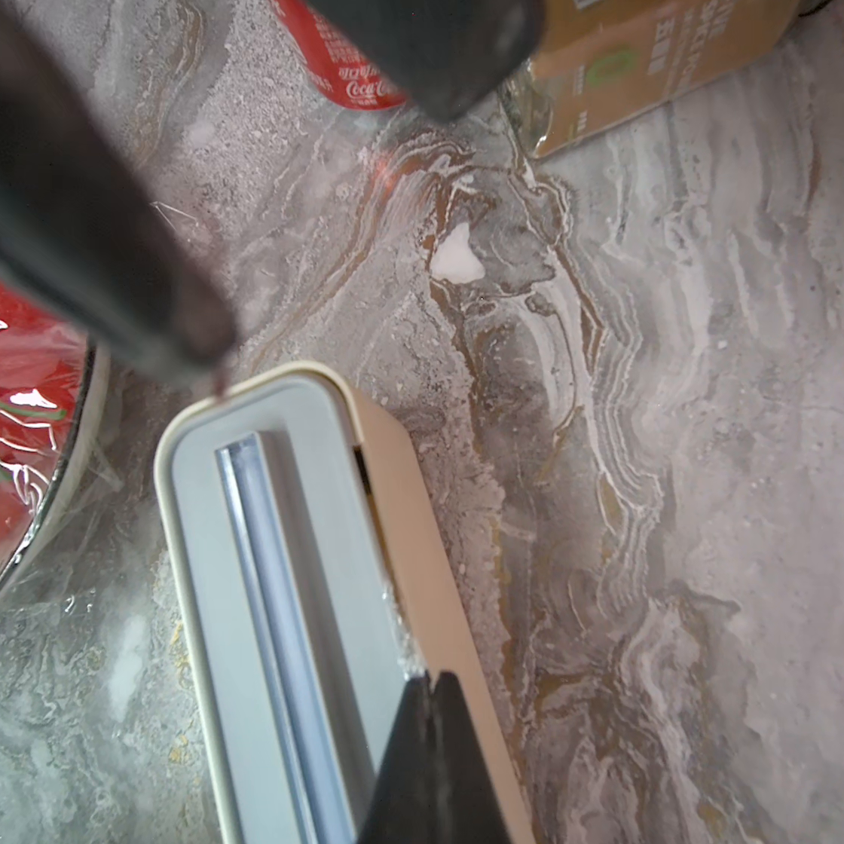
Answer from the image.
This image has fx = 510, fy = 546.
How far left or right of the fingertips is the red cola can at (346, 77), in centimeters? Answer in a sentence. The arm's lateral step to align the jaws with the red cola can at (346, 77) is 2.9 centimeters left.
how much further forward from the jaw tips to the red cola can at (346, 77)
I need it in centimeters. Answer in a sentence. Looking down the gripper's axis, the fingertips are behind the red cola can at (346, 77) by 14.3 centimeters.
